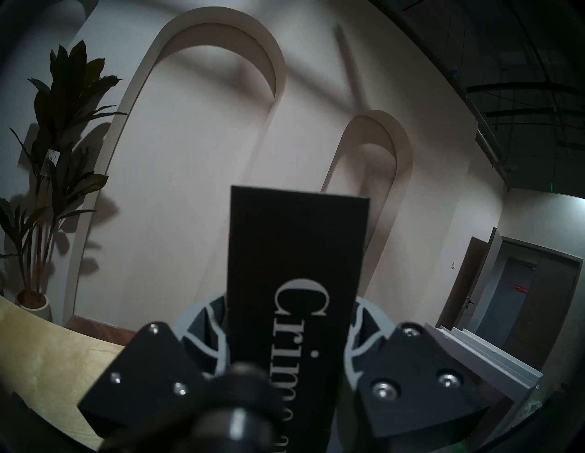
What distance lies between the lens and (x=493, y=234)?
8.445ft

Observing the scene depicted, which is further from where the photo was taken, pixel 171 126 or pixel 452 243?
pixel 452 243

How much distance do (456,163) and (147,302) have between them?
2.992m

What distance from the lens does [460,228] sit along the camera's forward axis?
260.0 centimetres

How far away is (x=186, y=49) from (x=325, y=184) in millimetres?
1332

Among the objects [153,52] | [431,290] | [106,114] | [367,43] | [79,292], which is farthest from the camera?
[431,290]

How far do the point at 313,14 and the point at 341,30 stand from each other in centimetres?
23.1

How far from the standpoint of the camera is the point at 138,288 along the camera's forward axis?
4.497 ft

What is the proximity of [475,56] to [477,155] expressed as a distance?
80.19 inches

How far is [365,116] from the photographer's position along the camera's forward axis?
1763mm

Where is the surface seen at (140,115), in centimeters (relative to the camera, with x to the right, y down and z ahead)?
(-87.8, -65.9, 120.8)

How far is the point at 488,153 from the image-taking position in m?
2.566

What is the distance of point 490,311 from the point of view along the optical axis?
4081mm

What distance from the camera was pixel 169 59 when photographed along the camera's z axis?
119.6 centimetres

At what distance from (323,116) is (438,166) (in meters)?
1.306

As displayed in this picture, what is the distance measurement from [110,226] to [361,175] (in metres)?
1.885

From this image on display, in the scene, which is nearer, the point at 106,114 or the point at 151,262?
the point at 106,114

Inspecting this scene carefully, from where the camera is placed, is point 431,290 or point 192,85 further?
point 431,290

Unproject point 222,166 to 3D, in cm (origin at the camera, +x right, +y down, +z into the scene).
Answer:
(-42.3, -38.6, 143.7)

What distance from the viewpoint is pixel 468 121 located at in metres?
2.057

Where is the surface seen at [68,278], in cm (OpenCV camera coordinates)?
(-125.8, 30.8, 105.9)

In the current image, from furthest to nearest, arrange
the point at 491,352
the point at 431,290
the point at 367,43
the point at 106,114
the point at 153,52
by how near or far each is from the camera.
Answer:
the point at 431,290 → the point at 367,43 → the point at 153,52 → the point at 106,114 → the point at 491,352

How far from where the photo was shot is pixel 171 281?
56.82 inches
